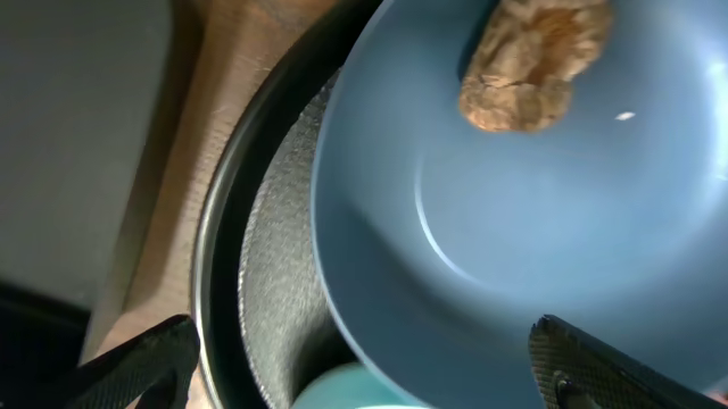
the round black tray at column 222, row 261 left-right relation to gripper: Left
fingertip advance needed to reach the dark blue plate at column 546, row 227: 3.2 in
the dark blue plate at column 546, row 227 lateral offset from the gripper axis: 3.4 in right
